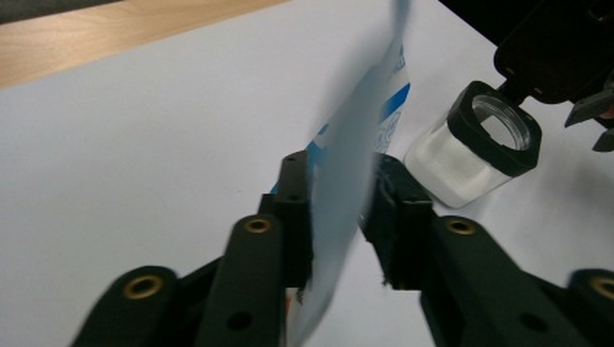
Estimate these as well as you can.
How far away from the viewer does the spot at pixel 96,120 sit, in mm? 228 mm
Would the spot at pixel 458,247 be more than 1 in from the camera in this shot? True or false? true
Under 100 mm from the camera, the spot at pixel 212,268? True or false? true
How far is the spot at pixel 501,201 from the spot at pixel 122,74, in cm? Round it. 38 cm
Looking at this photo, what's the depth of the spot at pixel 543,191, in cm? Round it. 36 cm
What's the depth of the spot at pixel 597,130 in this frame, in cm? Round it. 48 cm
